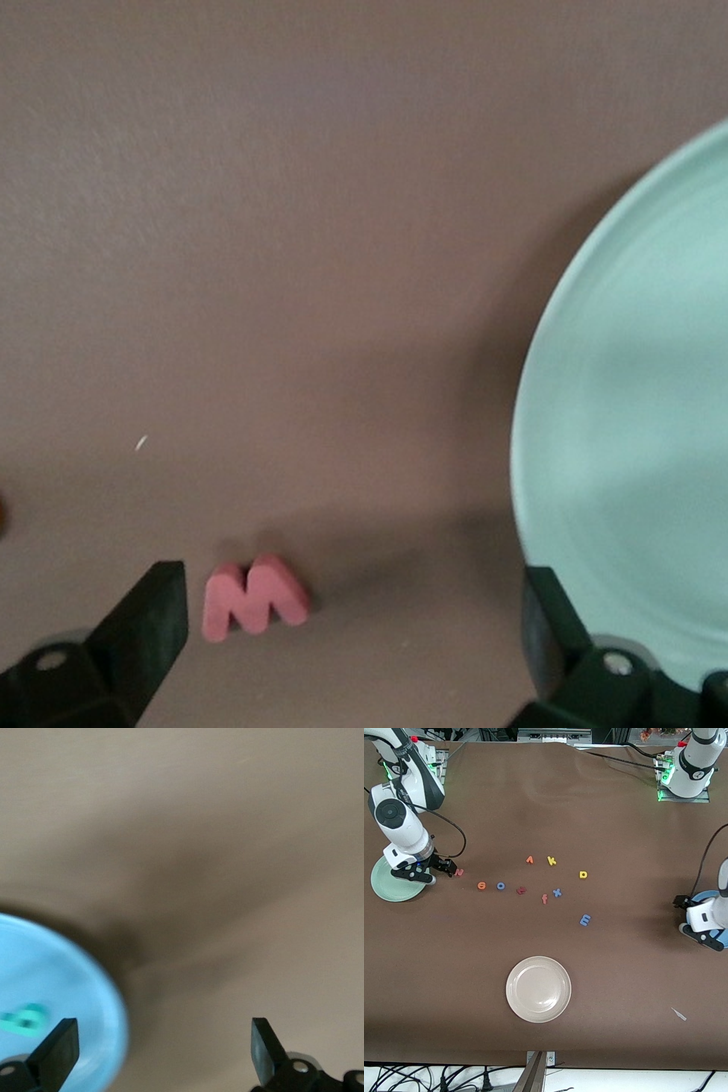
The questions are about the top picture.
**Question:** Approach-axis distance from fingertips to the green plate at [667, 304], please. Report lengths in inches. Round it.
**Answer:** 1 inch

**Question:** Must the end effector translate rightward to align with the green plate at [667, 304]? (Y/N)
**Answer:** Y

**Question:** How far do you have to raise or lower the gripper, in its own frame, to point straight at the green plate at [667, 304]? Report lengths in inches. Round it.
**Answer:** up by 3 inches

